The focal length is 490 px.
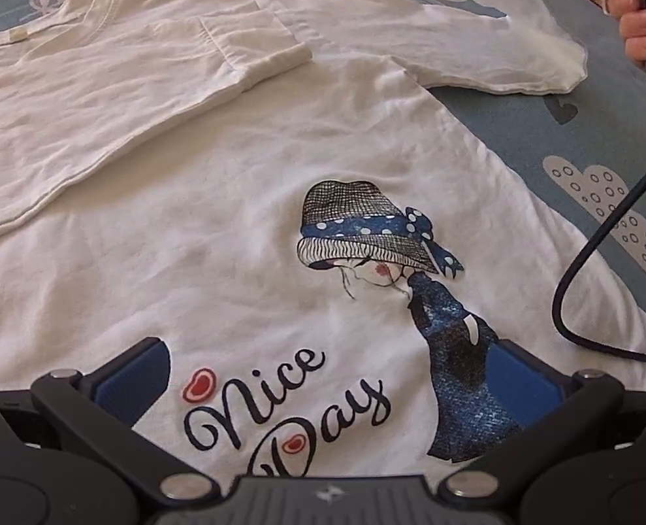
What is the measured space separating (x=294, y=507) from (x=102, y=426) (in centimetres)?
4.0

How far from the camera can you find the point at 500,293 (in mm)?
234

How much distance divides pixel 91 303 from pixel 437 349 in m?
0.148

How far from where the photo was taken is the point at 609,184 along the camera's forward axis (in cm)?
31.9

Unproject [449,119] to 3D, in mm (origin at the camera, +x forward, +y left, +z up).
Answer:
(300, -82, 92)

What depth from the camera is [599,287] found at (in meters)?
0.251

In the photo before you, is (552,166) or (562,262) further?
(552,166)

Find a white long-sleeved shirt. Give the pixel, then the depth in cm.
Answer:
(178, 206), 22.2 cm

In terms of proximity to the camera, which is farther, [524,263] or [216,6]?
[216,6]

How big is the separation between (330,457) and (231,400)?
1.67 inches

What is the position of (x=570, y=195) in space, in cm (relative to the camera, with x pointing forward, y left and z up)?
(29.9, -16.9, 4.3)

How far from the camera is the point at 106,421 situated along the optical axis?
0.256 feet

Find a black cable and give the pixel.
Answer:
[616, 212]

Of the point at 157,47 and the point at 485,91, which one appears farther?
the point at 485,91

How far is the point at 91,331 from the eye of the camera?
0.582 ft

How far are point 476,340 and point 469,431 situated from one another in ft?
0.146

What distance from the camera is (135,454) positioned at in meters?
0.070

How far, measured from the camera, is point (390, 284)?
0.221 meters

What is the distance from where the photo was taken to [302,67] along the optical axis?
0.298 m
